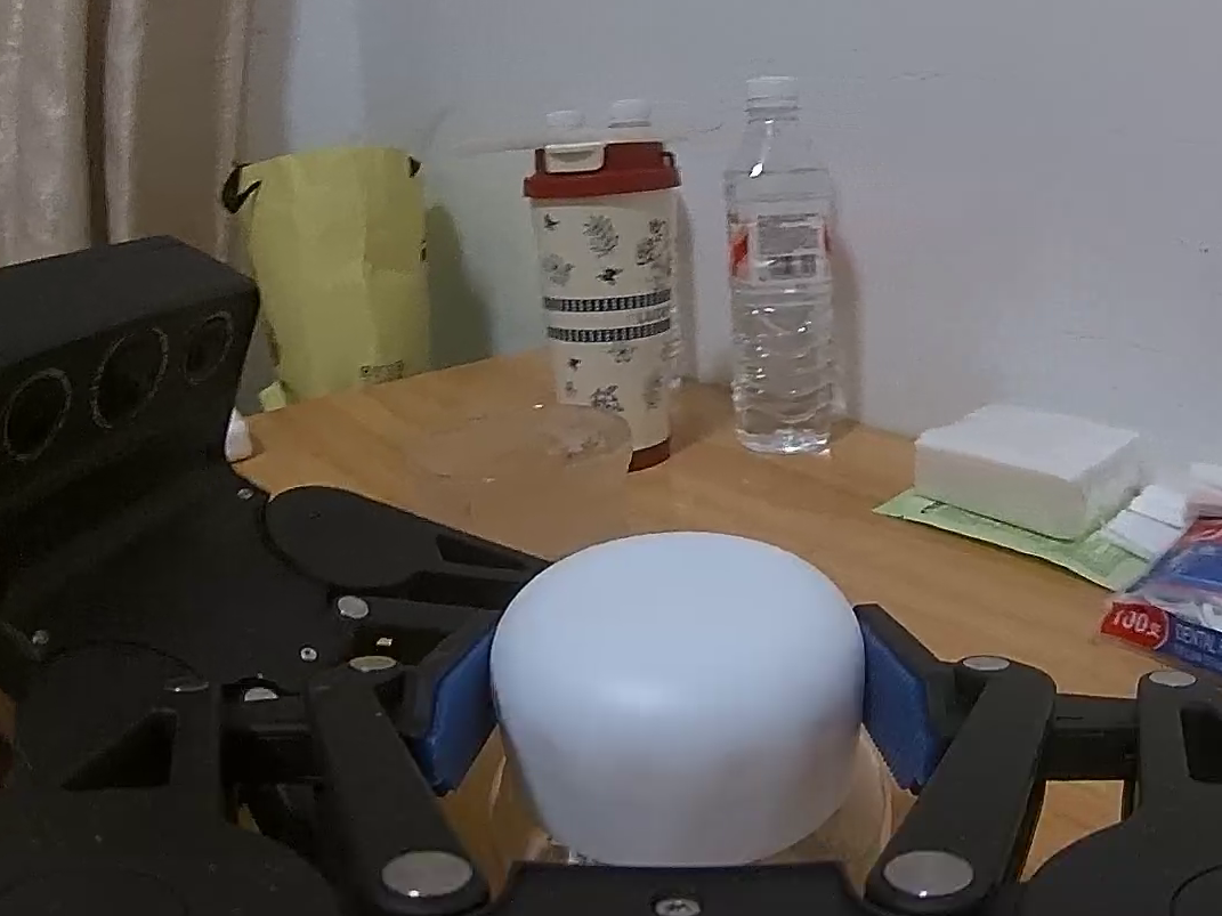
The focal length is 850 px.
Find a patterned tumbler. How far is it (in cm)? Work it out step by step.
Pixel: (609, 316)
Endpoints: (542, 305), (676, 305)
Size in pixels = 676 - 542 = 134 px
Actual size ≈ 7.5 cm
Distance = focal length × actual size / size in pixels = 850 × 7.5 / 134 = 47.6 cm
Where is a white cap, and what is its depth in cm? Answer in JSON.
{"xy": [678, 714], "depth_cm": 10.8}
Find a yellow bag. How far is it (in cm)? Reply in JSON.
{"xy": [336, 273], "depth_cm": 71.8}
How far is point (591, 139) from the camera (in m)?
0.441
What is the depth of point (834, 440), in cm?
52.9
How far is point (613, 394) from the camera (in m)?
0.478
